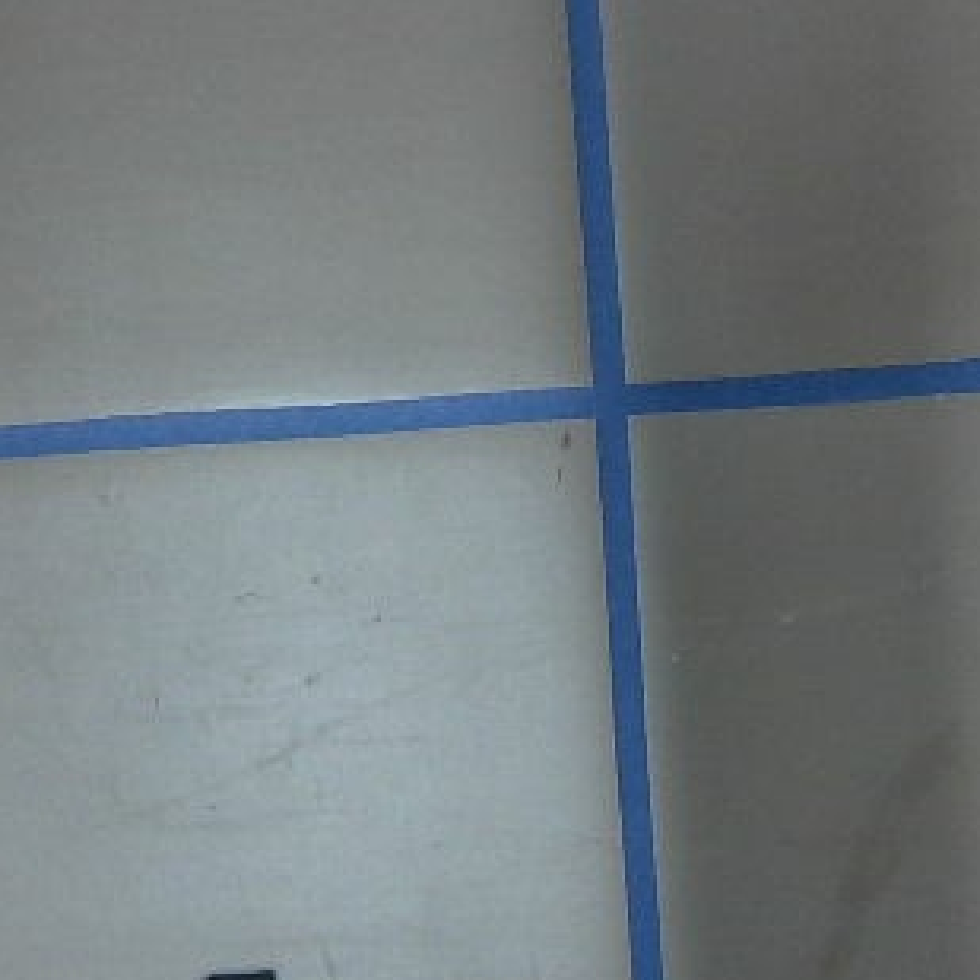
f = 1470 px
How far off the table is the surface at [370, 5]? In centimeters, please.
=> around 0 cm
